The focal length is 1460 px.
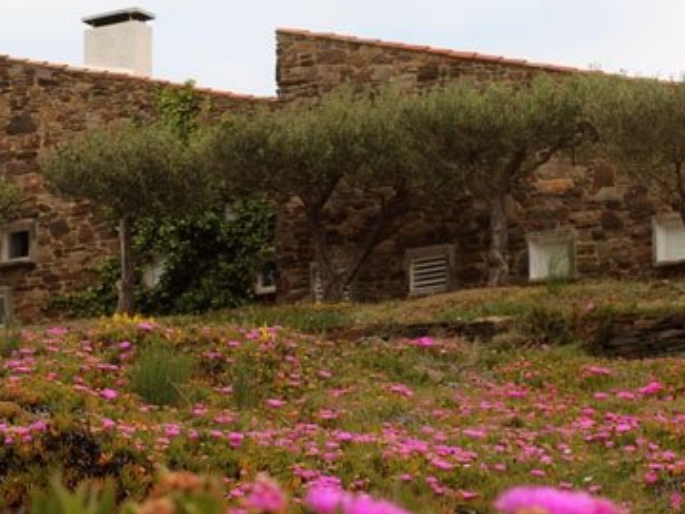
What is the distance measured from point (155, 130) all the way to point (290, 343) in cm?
1076

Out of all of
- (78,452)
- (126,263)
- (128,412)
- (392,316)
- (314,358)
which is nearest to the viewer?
(78,452)

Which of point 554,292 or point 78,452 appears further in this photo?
point 554,292

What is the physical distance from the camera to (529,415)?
13.3 m

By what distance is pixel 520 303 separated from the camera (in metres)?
20.0

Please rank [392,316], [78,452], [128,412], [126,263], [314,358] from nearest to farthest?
1. [78,452]
2. [128,412]
3. [314,358]
4. [392,316]
5. [126,263]

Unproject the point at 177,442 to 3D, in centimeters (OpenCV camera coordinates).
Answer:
(-116, 131, 1023)

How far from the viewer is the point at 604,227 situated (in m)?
25.3

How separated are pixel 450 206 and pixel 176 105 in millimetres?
5836

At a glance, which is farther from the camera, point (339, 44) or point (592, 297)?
point (339, 44)

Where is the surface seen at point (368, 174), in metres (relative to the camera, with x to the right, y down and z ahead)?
(0.44, -1.44, 25.45)

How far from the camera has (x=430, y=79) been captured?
89.6ft

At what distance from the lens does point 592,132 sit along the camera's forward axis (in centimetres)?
2465

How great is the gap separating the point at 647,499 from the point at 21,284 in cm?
2093

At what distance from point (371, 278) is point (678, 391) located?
12.6m

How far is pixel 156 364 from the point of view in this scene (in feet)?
42.7

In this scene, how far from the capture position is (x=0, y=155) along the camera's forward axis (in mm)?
30241

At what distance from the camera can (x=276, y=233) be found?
27.2m

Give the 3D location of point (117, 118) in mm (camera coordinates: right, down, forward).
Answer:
(-4512, -2767, 29004)

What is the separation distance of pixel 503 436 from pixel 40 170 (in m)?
18.0

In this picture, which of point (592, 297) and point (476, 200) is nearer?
point (592, 297)

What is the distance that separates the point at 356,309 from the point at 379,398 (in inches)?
311

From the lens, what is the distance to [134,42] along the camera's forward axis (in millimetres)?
31170
